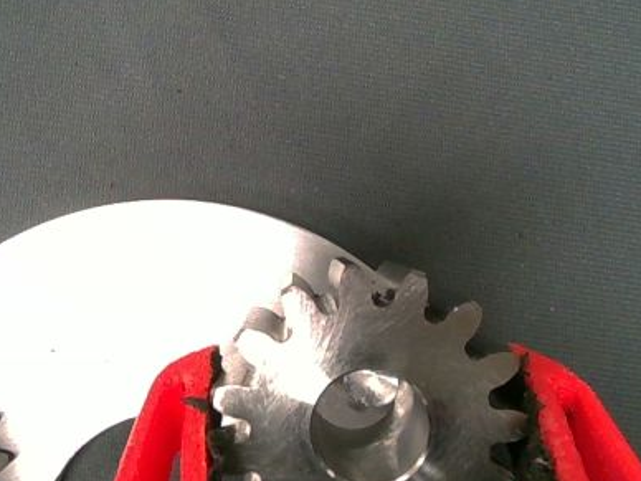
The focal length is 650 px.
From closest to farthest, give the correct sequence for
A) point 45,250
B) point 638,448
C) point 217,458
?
point 217,458
point 45,250
point 638,448

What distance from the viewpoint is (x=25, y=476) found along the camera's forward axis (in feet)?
0.433

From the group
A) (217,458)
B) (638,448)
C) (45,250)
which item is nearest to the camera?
(217,458)

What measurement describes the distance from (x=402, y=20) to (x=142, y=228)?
0.244ft

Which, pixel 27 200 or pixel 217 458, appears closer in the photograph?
pixel 217 458

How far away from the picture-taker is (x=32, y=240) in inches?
5.21

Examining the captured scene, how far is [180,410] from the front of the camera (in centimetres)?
8.6

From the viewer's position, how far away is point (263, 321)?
87mm

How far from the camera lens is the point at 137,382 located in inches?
5.29

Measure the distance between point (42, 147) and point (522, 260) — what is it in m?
0.111

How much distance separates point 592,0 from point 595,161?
38 millimetres

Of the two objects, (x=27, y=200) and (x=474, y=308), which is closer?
(x=474, y=308)

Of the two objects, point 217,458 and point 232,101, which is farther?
point 232,101

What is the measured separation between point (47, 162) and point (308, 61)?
0.204 feet

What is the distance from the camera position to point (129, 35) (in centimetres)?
14.1

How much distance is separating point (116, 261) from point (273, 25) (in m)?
0.063

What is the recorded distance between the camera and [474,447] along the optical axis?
0.083m

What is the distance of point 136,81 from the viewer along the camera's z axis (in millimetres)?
141

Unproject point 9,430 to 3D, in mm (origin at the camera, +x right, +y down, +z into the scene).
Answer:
(-64, 39, 132)

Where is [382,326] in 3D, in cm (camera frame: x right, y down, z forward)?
(0.8, 1.1, 8.3)

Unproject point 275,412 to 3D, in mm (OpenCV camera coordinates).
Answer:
(-6, 22, 82)

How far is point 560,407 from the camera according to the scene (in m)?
0.083
